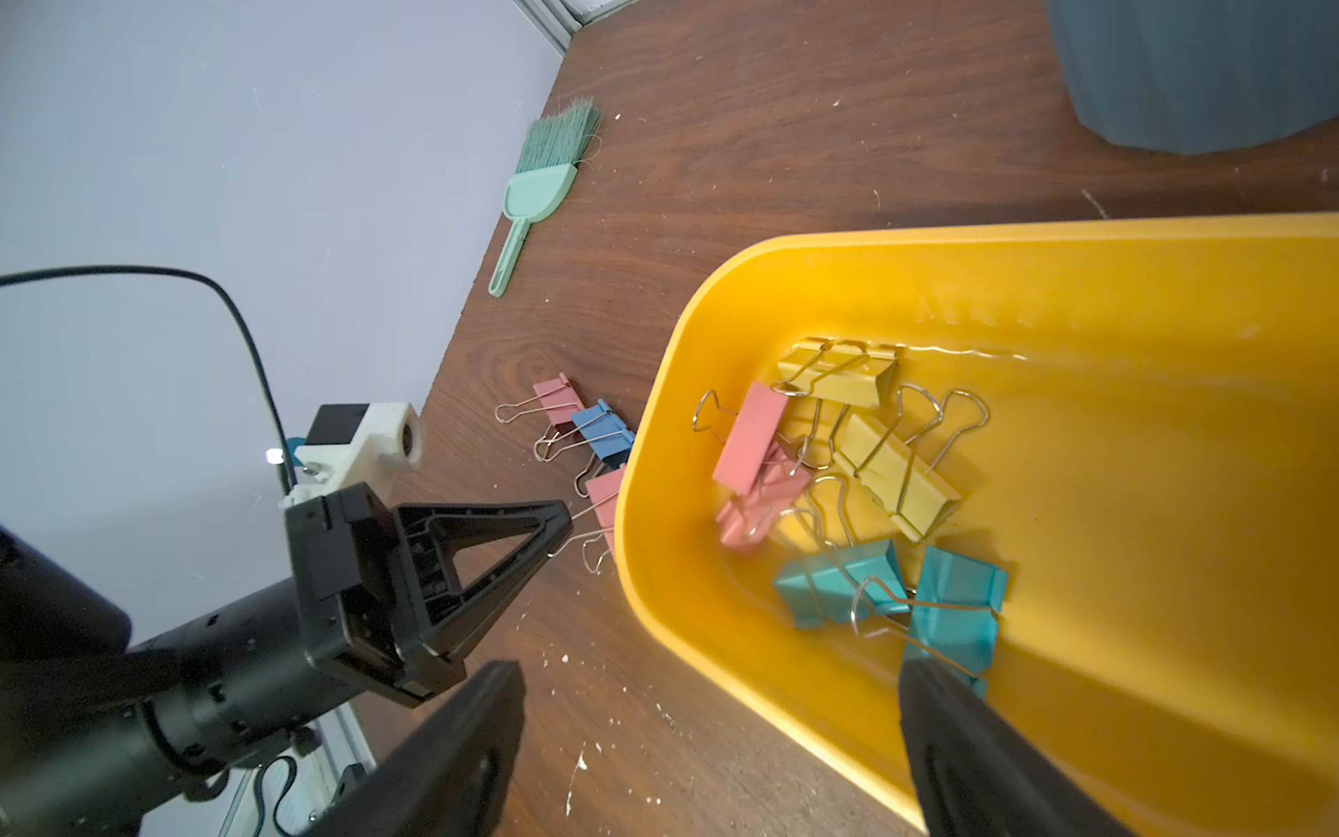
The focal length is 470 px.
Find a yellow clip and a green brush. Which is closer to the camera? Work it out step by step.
Yellow clip: pixel (844, 373), depth ≈ 22.3 cm
Green brush: pixel (560, 134), depth ≈ 51.7 cm
Comparison: 22.3 < 51.7
Closer to the camera: yellow clip
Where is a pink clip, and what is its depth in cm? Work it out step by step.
Location: (764, 405)
Edge pixels: (730, 487), (770, 389)
Size in pixels = √((770 − 730)² + (487 − 389)²) = 106 px
Real size ≈ 5.1 cm
Depth = focal length × real size ÷ size in pixels = 470 × 5.1 ÷ 106 = 22.6 cm
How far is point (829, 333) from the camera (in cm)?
24.4
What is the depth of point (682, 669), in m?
0.249
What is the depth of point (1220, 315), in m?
0.141
